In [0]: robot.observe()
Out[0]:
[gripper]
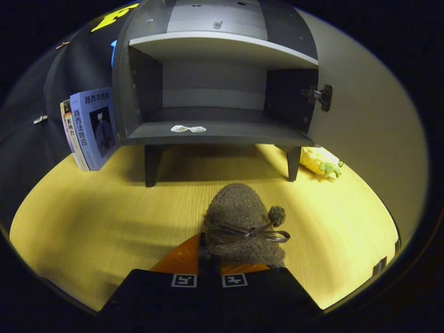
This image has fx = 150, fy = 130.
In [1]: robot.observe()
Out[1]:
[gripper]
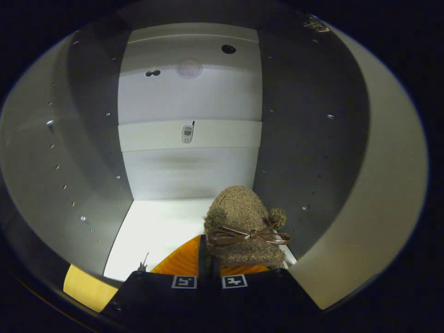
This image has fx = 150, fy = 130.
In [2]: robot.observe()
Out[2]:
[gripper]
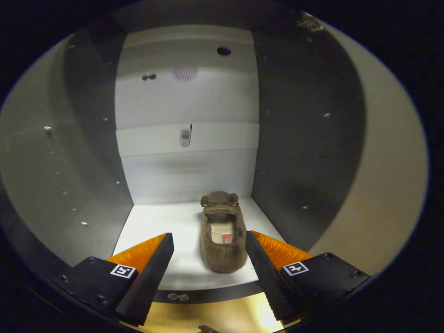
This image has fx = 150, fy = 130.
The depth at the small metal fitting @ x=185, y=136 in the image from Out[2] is 32.6cm.
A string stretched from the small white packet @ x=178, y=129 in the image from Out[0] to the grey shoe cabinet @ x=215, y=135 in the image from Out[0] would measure 6.7cm.
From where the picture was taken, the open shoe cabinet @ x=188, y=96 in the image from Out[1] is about 29.4cm away.
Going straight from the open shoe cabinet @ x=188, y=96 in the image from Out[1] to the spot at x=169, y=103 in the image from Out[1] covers 4.5cm.
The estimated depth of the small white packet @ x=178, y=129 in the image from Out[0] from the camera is 24.3cm.
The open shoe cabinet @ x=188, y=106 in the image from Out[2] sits 30.4cm from the camera.
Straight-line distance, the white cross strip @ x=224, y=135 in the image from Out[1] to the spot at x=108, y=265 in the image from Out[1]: 39.0cm.
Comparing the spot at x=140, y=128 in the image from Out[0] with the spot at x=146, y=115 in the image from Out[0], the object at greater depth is the spot at x=146, y=115 in the image from Out[0].
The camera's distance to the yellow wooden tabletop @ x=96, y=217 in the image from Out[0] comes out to 19.0cm.
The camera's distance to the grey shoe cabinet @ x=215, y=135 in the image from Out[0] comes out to 23.1cm.
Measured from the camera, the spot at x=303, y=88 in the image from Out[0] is 25.8cm away.
